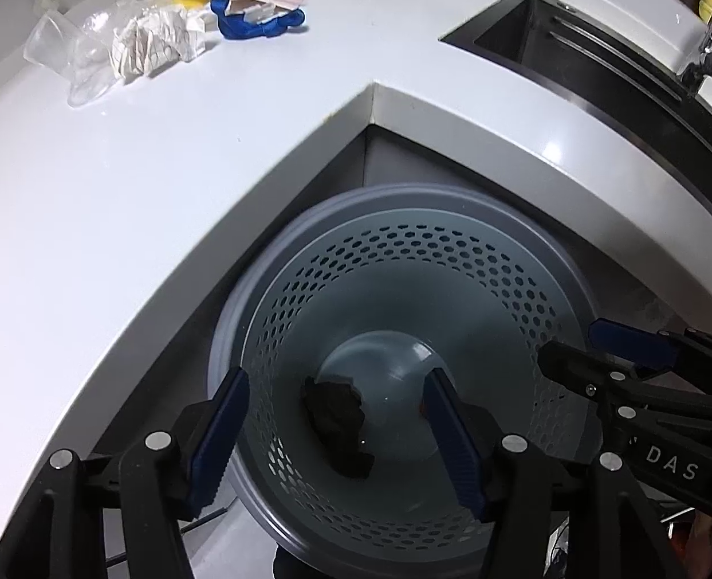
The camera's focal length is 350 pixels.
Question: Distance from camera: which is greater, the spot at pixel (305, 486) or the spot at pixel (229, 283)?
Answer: The more distant is the spot at pixel (305, 486).

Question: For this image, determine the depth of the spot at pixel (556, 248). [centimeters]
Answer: It's roughly 21.6cm from the lens.

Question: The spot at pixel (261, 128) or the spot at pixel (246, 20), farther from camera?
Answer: The spot at pixel (246, 20), I'd say.

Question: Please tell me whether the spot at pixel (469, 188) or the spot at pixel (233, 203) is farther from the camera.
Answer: My answer is the spot at pixel (469, 188).

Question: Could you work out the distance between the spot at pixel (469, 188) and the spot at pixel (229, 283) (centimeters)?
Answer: That's roughly 17.3cm.

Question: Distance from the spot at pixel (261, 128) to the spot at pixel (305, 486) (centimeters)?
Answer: Straight line: 23.9cm.

